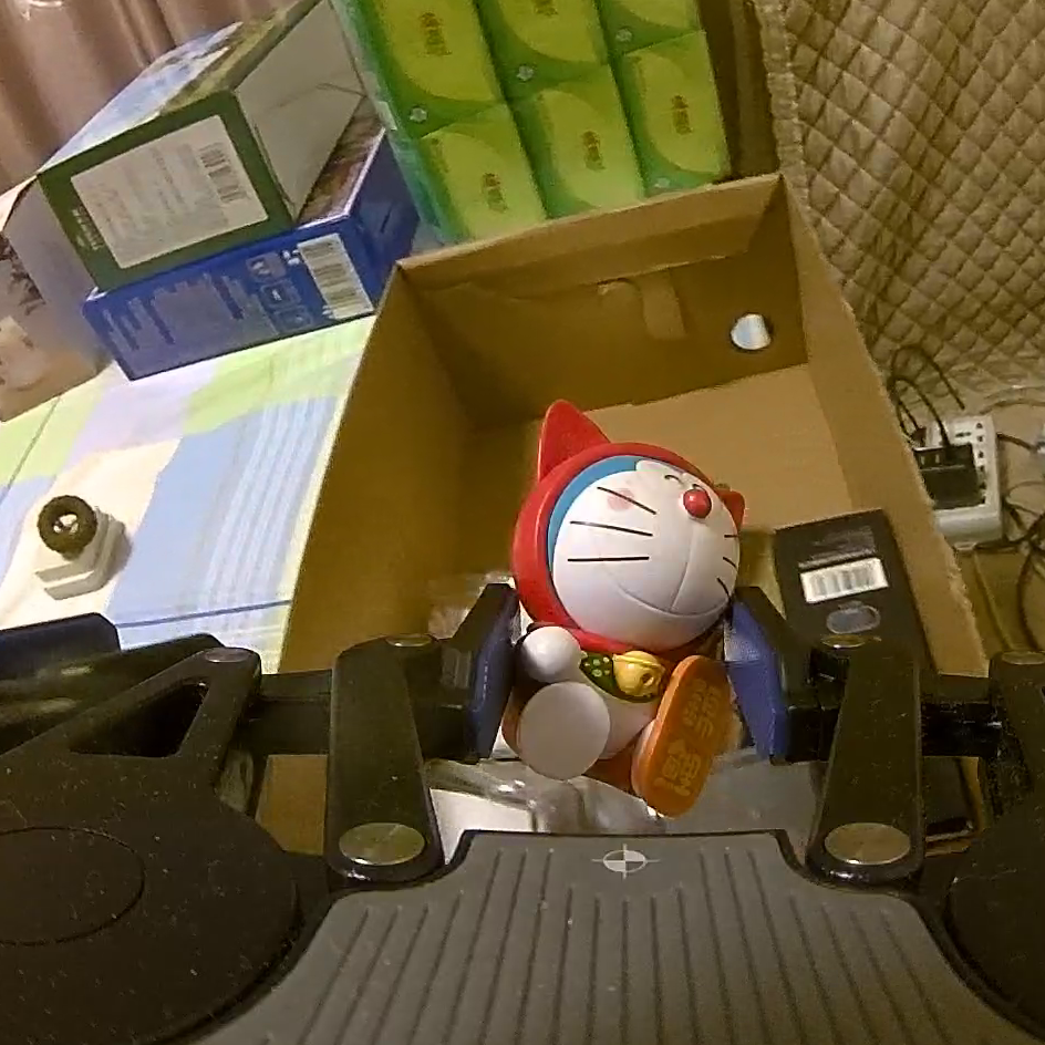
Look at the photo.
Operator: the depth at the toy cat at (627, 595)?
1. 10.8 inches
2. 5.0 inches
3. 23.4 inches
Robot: 2. 5.0 inches
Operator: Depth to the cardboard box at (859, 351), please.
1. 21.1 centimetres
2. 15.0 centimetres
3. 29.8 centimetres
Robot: 3. 29.8 centimetres
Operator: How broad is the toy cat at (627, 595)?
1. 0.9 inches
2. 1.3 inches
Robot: 2. 1.3 inches
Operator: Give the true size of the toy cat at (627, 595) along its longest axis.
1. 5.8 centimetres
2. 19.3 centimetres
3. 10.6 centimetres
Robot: 1. 5.8 centimetres
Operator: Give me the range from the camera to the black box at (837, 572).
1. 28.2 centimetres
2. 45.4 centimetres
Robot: 1. 28.2 centimetres
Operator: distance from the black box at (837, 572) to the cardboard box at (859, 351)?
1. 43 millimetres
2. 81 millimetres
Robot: 2. 81 millimetres
